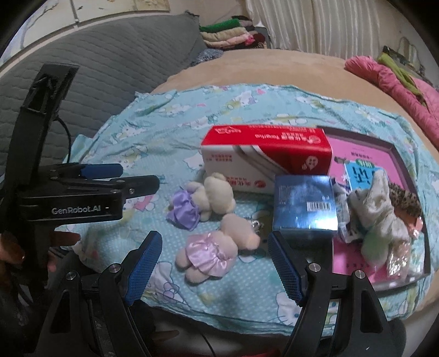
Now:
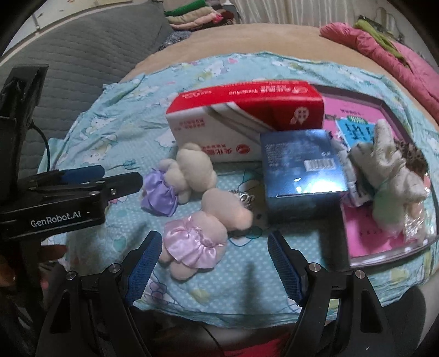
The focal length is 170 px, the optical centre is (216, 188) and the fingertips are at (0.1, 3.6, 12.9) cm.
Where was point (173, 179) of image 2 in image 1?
[199, 200]
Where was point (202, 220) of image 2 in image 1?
[219, 238]
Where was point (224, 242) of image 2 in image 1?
[234, 257]
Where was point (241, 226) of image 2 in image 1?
[250, 246]
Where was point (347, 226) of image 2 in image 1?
[336, 258]
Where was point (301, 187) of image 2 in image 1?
[301, 223]
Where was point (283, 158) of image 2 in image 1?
[290, 198]
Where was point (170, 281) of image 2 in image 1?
[183, 284]
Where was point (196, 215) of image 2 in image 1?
[214, 233]
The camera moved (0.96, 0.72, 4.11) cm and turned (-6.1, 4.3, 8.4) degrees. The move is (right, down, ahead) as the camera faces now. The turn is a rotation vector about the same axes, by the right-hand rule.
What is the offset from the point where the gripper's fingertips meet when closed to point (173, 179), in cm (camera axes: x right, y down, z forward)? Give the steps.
In image 1: (199, 200)
Lens distortion: small
With the camera's turn undone = (199, 200) rotated by (6.1, -4.3, -8.4) degrees = (187, 185)
Shift in x = 187 - 173 = 14 px
Pixels from centre = 187 - 216 = -29 px
Depth = (focal length · move right - pixels from centre · move ahead) / shift = (170 · 0.96 - (-29) · 4.11) / 14 = (163.2 - (-119.19)) / 14 = 282.39 / 14 = 20.2 cm
Right of the camera = (x - centre x) · depth / focal length = (173 - 216) · 20.2 / 170 = -5.1 cm
Down from the camera = (y - centre y) · depth / focal length = (179 - 188) · 20.2 / 170 = -1.1 cm
Offset = (right, down, depth) - fingertips = (-5.1, -1.1, 20.2) - (0.1, 3.6, 12.9) = (-5.2, -4.7, 7.3) cm
Between the fingers? no
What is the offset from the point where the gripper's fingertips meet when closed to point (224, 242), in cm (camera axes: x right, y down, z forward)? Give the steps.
In image 1: (234, 257)
Lens distortion: small
With the camera's turn undone = (234, 257) rotated by (6.1, -4.3, -8.4) degrees = (229, 234)
Shift in y = 234 - 242 = -8 px, too small to triangulate
Depth ≈ 15.9 cm
Right of the camera ≈ 0.8 cm
Down from the camera ≈ 5.2 cm
Offset = (right, down, depth) - fingertips = (0.8, 5.2, 15.9) - (0.1, 3.6, 12.9) = (0.7, 1.6, 3.0) cm
Between the fingers? no
